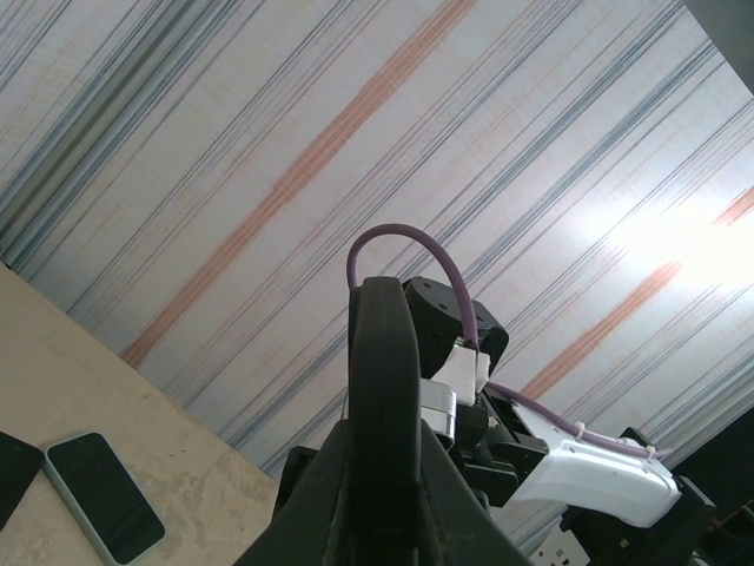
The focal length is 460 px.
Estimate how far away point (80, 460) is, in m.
0.493
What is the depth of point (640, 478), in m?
0.368
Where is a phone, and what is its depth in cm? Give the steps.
Position in the image: (121, 525)
Edge pixels: (74, 515), (131, 477)
Size in the image = sqrt((131 - 74)**2 + (515 - 477)**2) = 69 px
True size ~ 7.0 cm
Depth = focal length * true size / size in the image = 460 * 7.0 / 69 = 46.7 cm
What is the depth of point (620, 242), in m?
0.726
